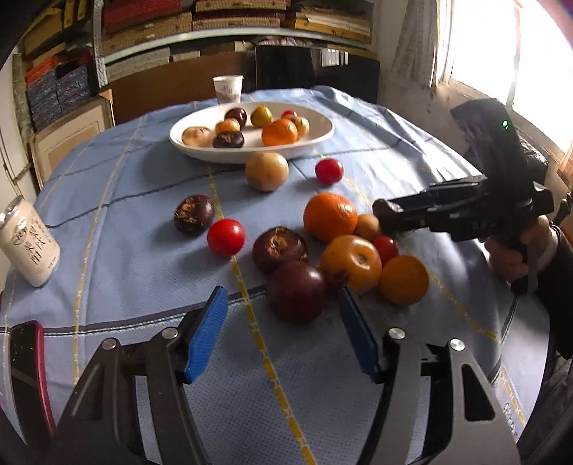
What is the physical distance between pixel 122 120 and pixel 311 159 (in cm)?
125.8

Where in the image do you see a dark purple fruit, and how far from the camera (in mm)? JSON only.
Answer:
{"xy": [295, 292], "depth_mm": 124}

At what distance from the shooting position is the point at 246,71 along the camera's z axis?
3.401ft

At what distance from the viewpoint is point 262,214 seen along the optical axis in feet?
0.692

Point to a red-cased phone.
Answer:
(27, 357)

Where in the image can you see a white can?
[28,243]

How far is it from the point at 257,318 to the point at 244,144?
25.1 centimetres

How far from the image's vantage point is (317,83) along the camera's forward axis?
3.823 ft

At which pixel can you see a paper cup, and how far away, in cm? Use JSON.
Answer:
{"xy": [228, 89], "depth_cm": 41.4}

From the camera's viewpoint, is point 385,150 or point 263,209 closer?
point 263,209

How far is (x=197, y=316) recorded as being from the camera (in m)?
0.085

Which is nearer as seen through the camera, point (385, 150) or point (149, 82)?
point (385, 150)

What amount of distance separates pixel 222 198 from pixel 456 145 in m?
1.569

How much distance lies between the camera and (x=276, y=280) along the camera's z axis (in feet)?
0.430

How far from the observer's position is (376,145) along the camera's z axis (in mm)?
351

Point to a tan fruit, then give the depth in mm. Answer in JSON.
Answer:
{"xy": [266, 171], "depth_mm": 210}

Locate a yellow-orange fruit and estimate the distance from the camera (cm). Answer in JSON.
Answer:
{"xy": [351, 262], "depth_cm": 13.6}

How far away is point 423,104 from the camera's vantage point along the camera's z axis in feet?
3.692

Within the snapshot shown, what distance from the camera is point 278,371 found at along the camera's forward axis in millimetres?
116

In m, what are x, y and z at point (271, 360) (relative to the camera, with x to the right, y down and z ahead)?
(-0.007, 0.077, 0.121)

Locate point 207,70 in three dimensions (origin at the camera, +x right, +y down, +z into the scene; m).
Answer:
(-0.436, -0.952, 0.945)

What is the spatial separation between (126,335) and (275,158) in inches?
8.18

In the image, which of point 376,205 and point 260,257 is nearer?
point 260,257
